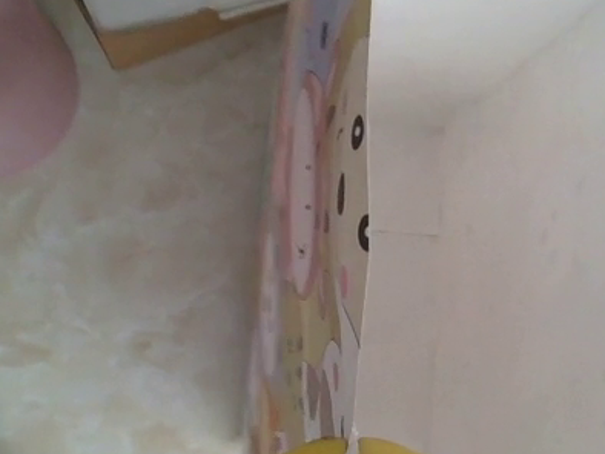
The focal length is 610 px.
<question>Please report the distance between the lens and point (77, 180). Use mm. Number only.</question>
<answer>358</answer>
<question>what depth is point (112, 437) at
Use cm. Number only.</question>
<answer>35.1</answer>
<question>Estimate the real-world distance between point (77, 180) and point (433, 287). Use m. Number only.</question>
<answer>0.218</answer>
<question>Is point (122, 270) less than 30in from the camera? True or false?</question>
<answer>True</answer>
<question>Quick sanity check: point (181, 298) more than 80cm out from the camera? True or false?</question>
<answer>False</answer>
